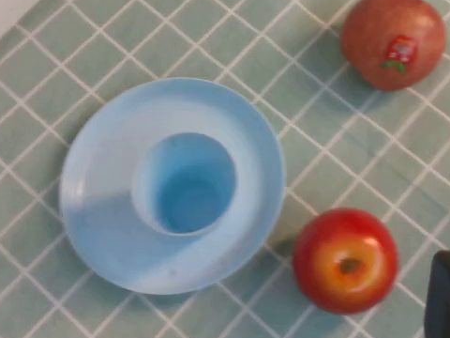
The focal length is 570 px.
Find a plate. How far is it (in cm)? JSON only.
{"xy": [98, 226], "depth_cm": 48.3}
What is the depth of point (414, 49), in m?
0.470
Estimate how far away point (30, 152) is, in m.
0.506
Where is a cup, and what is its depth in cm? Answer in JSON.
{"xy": [185, 185], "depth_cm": 47.3}
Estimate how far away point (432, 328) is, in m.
0.113
